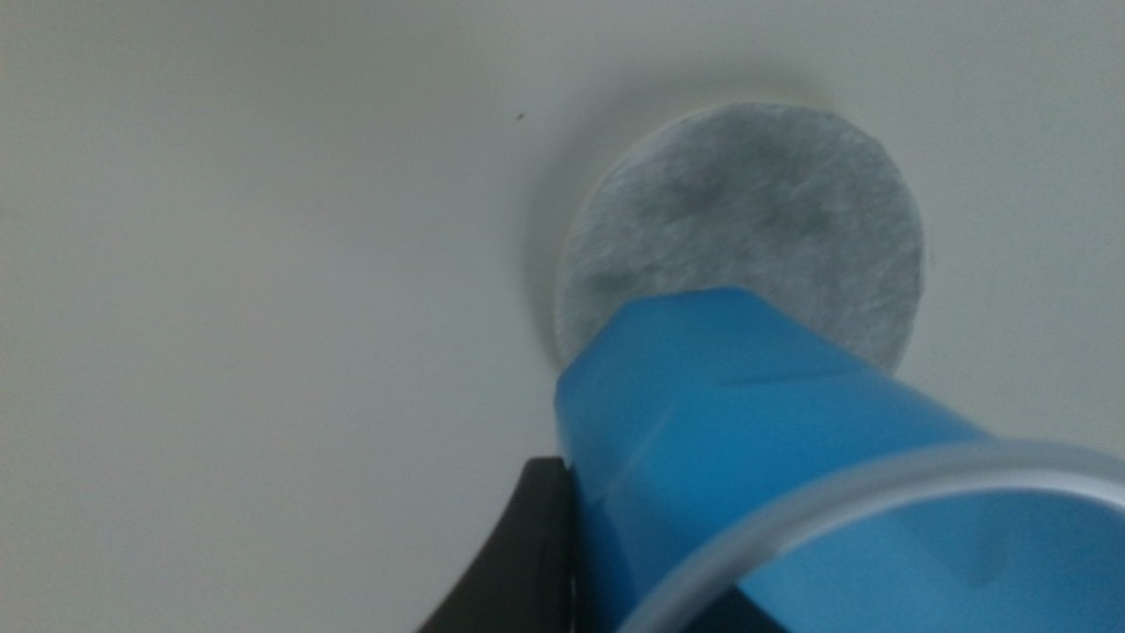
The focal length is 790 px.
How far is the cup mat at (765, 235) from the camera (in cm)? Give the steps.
Actual size: about 8.5 cm
Edge pixels: (572, 231), (923, 239)
Size in the image = sqrt((923 - 572)^2 + (239 - 231)^2) = 351 px
Distance = focal length * actual size / size in the image = 790 * 8.5 / 351 = 19.1 cm
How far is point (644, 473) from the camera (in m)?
0.109
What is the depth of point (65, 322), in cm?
17.6
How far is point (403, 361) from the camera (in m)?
0.189
